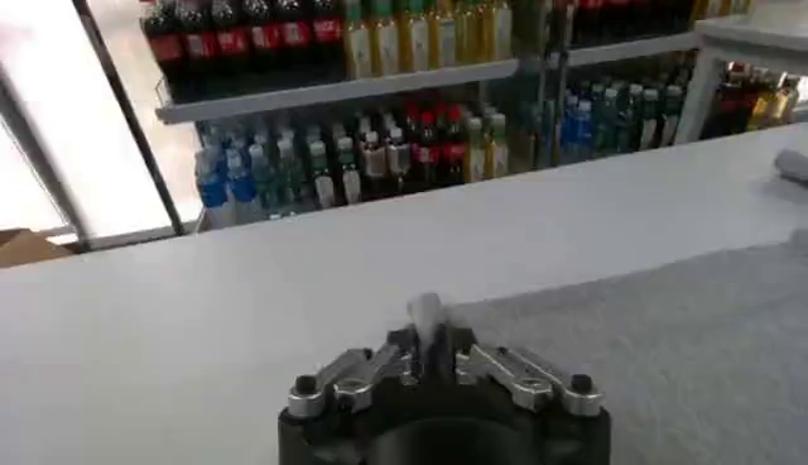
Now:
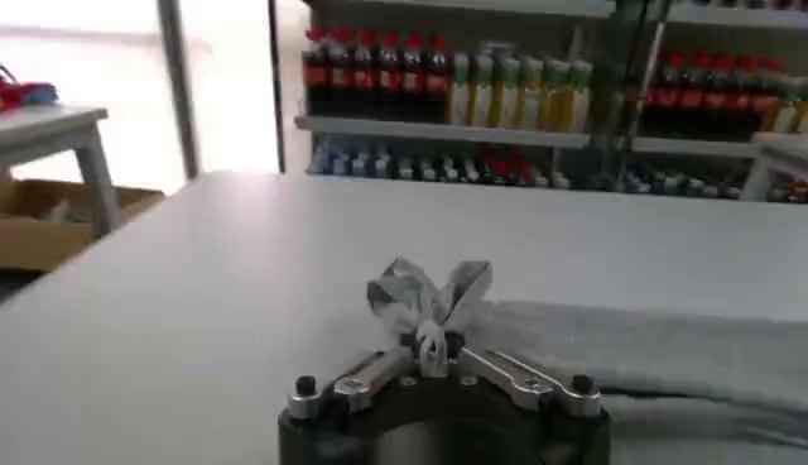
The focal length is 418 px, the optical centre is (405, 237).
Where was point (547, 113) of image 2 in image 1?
[465, 40]
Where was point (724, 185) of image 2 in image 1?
[663, 86]
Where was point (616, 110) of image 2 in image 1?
[544, 21]
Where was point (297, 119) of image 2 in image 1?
[160, 111]
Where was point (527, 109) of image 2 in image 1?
[442, 40]
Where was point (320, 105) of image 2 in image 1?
[184, 88]
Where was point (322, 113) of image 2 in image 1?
[190, 97]
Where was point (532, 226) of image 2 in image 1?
[517, 275]
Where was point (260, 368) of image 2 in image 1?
out of view
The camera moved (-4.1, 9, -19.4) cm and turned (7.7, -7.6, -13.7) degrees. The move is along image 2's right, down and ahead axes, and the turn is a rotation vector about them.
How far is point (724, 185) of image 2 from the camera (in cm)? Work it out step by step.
Match in image 1: (663, 86)
Lens distortion: small
Corrected for the turn = (663, 86) rotated by (-7.7, 7.6, 13.7) degrees = (762, 210)
Disparity in x = 762 - 724 = 38 px
Pixels from centre = 762 - 405 = 357 px
Depth = (focal length * move right - pixels from centre * move ahead) / disparity = (418 * (-4.1) - 357 * (-19.4)) / 38 = (-1713.8 - (-6925.8)) / 38 = 5212 / 38 = 137.2 cm
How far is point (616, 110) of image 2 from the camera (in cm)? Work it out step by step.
Match in image 1: (544, 21)
Lens distortion: small
Corrected for the turn = (544, 21) rotated by (-7.7, 7.6, 13.7) degrees = (641, 122)
Disparity in x = 641 - 616 = 25 px
Pixels from centre = 641 - 405 = 236 px
Depth = (focal length * move right - pixels from centre * move ahead) / disparity = (418 * (-4.1) - 236 * (-19.4)) / 25 = (-1713.8 - (-4578.4)) / 25 = 2864.6 / 25 = 114.6 cm
